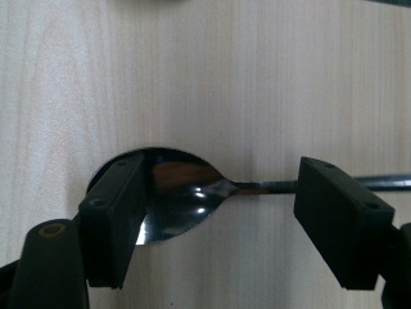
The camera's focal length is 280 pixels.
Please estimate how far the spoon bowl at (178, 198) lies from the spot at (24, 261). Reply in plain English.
The estimated distance from the spot at (24, 261) to the spoon bowl at (178, 198) is 4.9cm.

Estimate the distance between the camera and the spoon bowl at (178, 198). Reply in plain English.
The distance from the camera to the spoon bowl at (178, 198) comes out to 9.4cm.

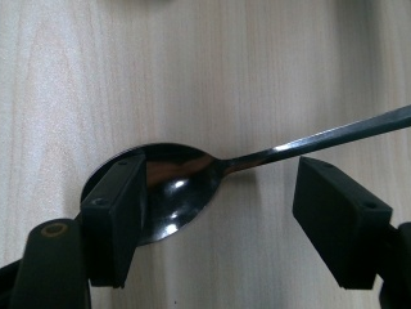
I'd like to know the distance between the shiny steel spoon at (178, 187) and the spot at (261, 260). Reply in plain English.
The straight-line distance between the shiny steel spoon at (178, 187) and the spot at (261, 260) is 5.5cm.

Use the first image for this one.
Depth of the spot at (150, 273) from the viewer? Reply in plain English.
From the lens, the spot at (150, 273) is about 11.0cm away.

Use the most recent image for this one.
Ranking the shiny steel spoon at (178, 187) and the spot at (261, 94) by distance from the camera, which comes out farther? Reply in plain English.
Comparing how far the shiny steel spoon at (178, 187) and the spot at (261, 94) are from the camera, the farther is the spot at (261, 94).

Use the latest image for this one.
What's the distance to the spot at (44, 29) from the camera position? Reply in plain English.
The spot at (44, 29) is at a depth of 9.8cm.

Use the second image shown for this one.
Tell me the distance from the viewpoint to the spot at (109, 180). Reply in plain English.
Relative to the camera, the spot at (109, 180) sits at a depth of 7.4cm.

